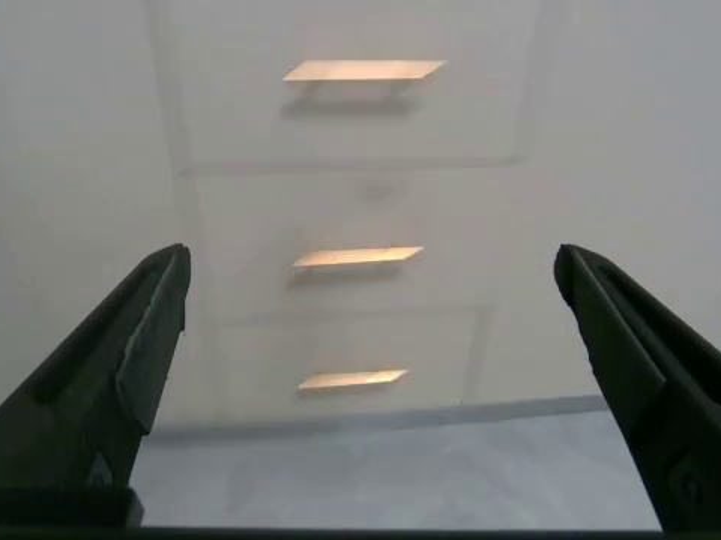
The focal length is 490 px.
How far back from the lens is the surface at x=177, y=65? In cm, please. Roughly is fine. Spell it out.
forty-seven centimetres
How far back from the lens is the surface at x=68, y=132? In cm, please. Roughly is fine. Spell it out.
forty-nine centimetres
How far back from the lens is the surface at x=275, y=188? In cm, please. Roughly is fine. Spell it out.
fifty-six centimetres
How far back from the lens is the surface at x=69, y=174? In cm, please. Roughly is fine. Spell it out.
fifty-one centimetres
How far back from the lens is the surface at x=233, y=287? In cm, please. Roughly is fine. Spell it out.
sixty-two centimetres
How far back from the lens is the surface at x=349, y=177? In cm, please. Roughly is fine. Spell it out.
fifty-six centimetres
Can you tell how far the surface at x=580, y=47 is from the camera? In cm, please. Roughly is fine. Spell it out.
fifty-two centimetres
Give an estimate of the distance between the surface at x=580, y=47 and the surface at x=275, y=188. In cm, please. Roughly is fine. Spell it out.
thirty-six centimetres
